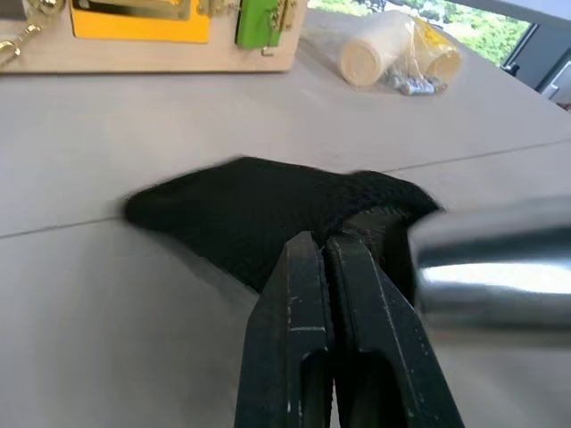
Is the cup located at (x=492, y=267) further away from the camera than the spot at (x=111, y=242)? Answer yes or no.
no
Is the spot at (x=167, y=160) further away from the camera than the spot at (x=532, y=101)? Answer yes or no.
no
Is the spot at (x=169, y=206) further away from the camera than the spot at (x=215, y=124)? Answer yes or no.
no
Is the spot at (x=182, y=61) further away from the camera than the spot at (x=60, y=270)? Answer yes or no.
yes
